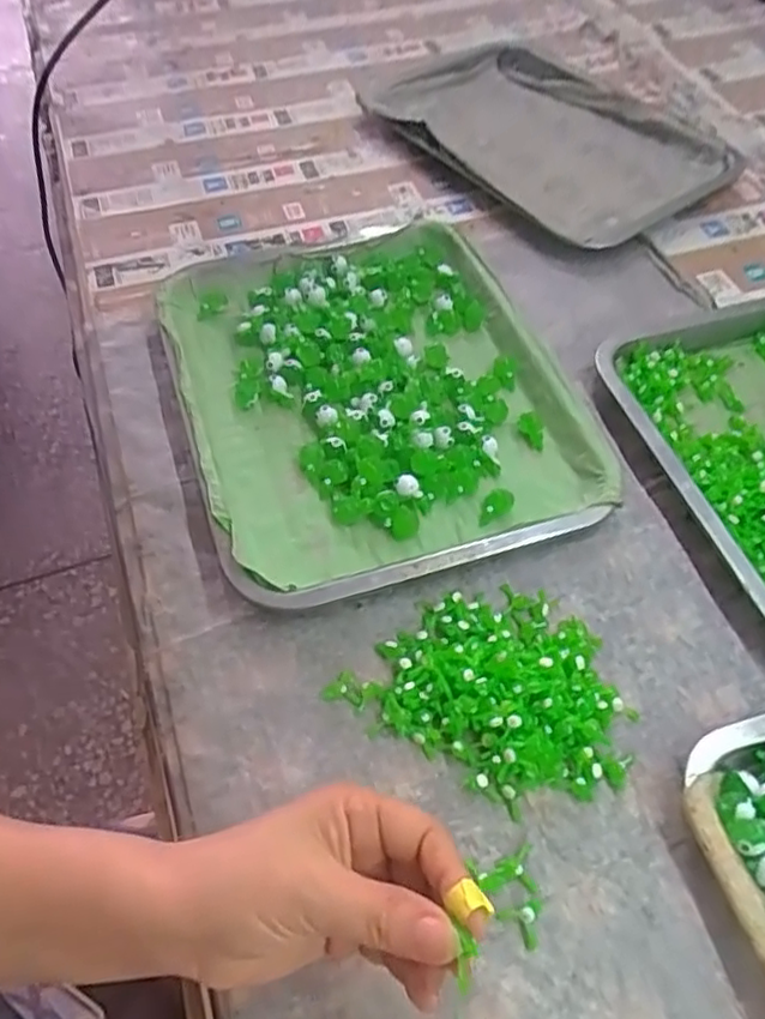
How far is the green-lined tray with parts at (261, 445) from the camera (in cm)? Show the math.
Edges: (210, 533), (605, 433)
Actual span ≈ 27.7 cm
Span in the image = √((605 − 210)² + (533 − 433)²) = 407 px
Focal length ≈ 740 px
Distance from the camera = focal length × actual span / span in the image = 740 × 27.7 / 407 = 50.4 cm
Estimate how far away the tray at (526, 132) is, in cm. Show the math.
Edges: (358, 93), (742, 163)
Actual span ≈ 35.8 cm
Span in the image = √((742 − 358)² + (163 − 93)²) = 390 px
Distance from the camera = focal length × actual span / span in the image = 740 × 35.8 / 390 = 67.9 cm
